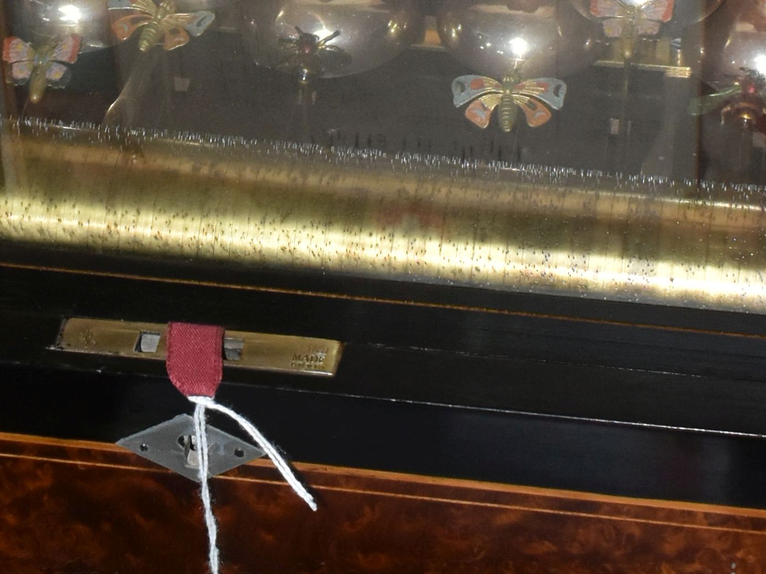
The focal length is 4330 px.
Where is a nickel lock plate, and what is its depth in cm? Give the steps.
Position in the image: (238, 347)
Opposite edges: (58, 333), (338, 360)
Size in pixels = √((338 − 58)² + (360 − 333)²) = 281 px
Physical size ≈ 7.4 cm
Distance = focal length × physical size ÷ size in pixels = 4330 × 7.4 ÷ 281 = 114.0 cm
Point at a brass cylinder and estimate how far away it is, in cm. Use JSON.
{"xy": [388, 223], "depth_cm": 123.1}
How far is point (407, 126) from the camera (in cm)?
128.3
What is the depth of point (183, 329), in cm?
113.7
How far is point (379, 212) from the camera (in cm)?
123.6
